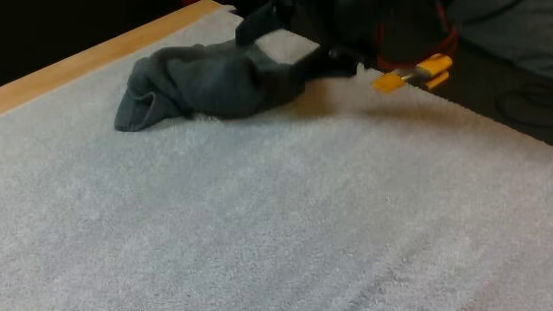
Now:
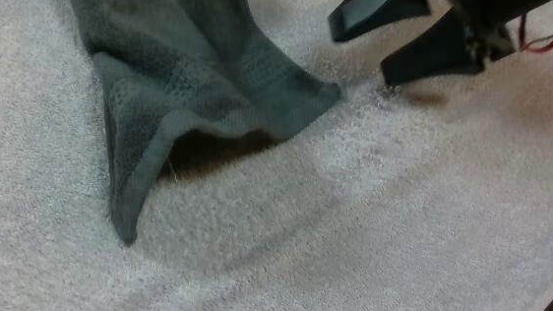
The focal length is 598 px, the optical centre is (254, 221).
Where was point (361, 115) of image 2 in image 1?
[383, 291]
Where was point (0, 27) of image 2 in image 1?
[50, 281]
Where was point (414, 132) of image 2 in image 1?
[437, 297]
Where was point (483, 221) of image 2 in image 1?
out of view
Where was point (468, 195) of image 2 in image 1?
out of view
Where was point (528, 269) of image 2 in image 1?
out of view
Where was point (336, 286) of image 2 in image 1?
out of view
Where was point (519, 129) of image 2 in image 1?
[537, 274]
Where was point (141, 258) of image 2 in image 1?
out of view
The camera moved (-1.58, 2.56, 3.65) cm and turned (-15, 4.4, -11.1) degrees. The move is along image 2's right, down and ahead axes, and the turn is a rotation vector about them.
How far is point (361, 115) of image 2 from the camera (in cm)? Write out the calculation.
Same point in image 1: (383, 291)
Lens distortion: small
Corrected for the turn = (383, 291) rotated by (15, -4.4, 11.1) degrees = (335, 153)
Parallax in y = 153 − 115 = 38 px
Pixels from centre = 153 − 221 = -68 px
Depth = (focal length × move down − pixels from centre × move ahead) ÷ parallax = (598 × 2.56 − (-68) × 3.65) ÷ 38 = (1530.88 − (-248.2)) ÷ 38 = 1779.08 ÷ 38 = 46.8 cm
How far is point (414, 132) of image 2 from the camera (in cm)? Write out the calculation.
Same point in image 1: (437, 297)
Lens distortion: small
Corrected for the turn = (437, 297) rotated by (15, -4.4, 11.1) degrees = (384, 169)
Parallax in y = 169 − 132 = 37 px
Pixels from centre = 169 − 221 = -52 px
Depth = (focal length × move down − pixels from centre × move ahead) ÷ parallax = (598 × 2.56 − (-52) × 3.65) ÷ 37 = (1530.88 − (-189.8)) ÷ 37 = 1720.68 ÷ 37 = 46.5 cm
